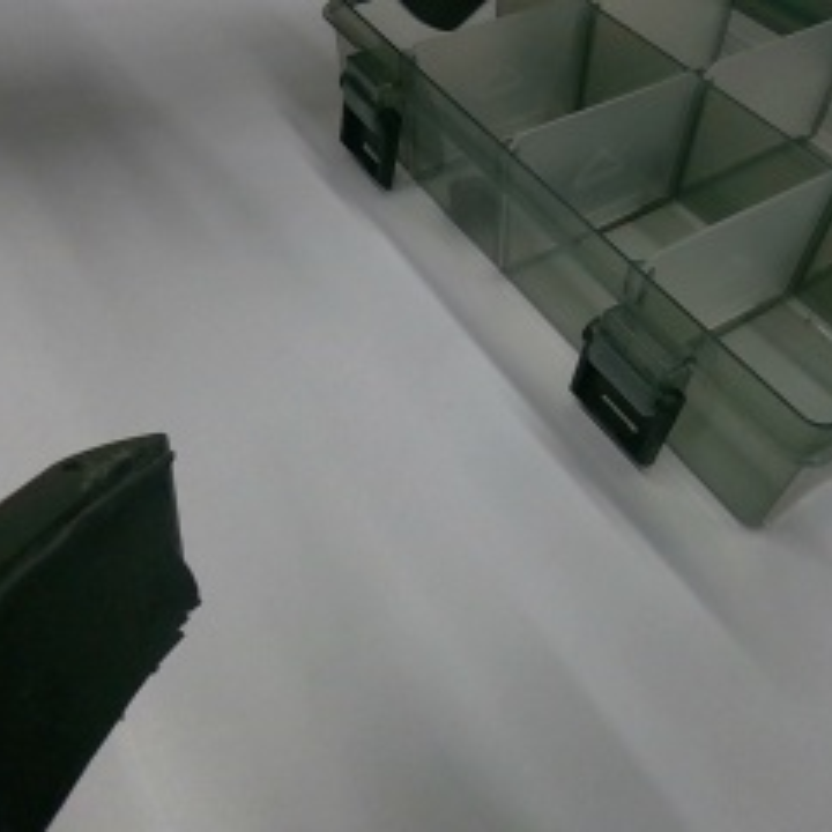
the latch located at (632, 372) aperture needed	0.025m
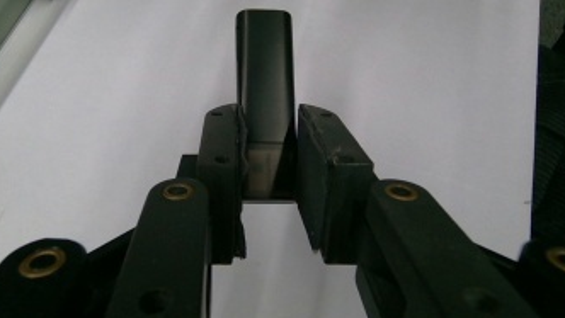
the small black rectangular bar located at (264, 43) aperture needed	0.014m
